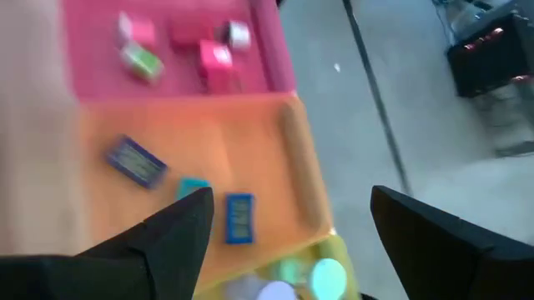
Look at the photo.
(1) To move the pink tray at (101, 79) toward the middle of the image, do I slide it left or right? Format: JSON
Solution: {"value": "right"}
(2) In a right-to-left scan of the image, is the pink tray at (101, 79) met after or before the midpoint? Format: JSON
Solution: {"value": "after"}
